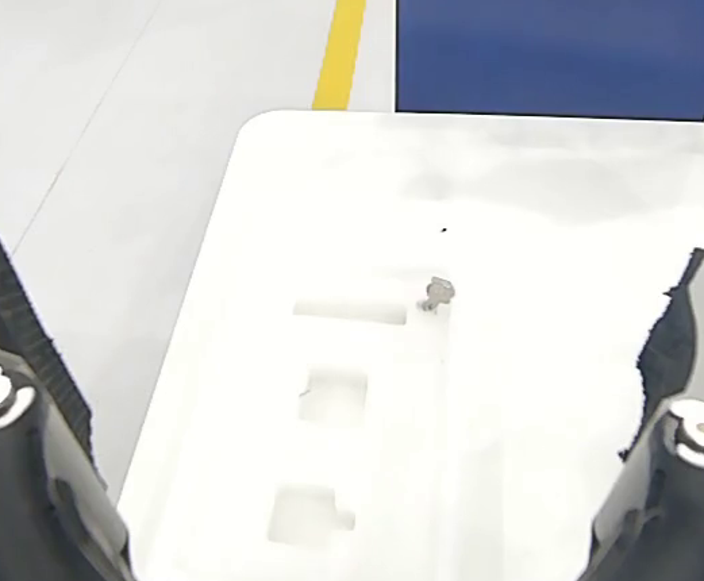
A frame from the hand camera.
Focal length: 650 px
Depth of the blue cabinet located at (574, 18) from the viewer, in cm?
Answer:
72.2
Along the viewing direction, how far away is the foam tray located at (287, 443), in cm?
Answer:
48.8
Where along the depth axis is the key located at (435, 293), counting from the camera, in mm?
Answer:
560
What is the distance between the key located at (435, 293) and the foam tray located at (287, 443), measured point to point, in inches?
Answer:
7.0
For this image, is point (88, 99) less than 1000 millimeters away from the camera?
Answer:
No
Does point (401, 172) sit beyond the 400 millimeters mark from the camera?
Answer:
Yes
